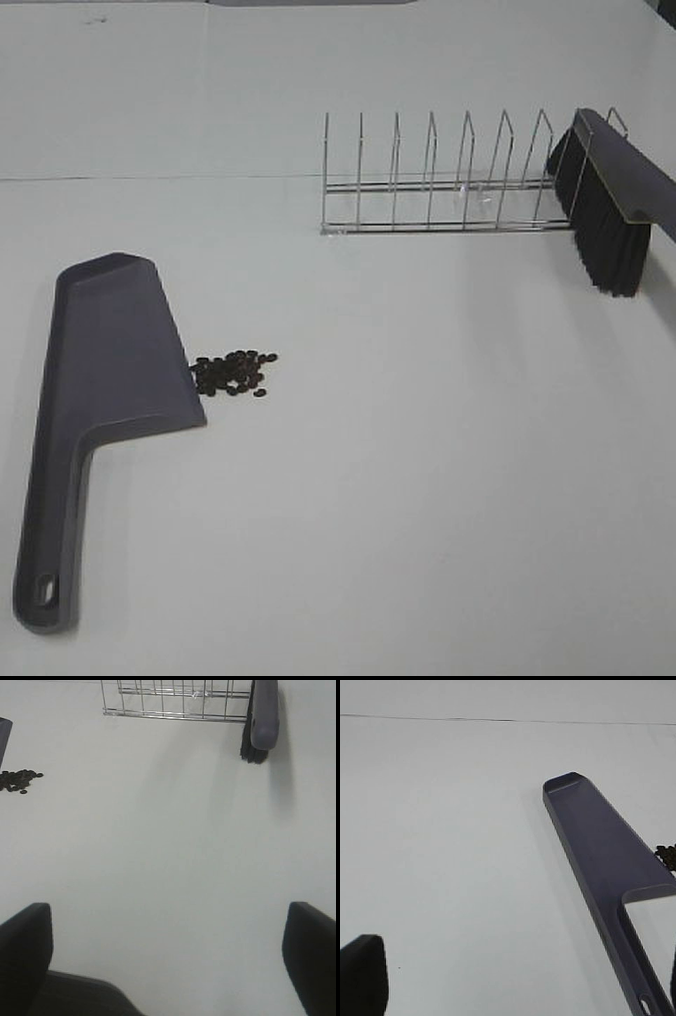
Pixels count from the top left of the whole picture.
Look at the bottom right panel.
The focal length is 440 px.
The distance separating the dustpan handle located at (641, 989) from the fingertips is 11.5 in.
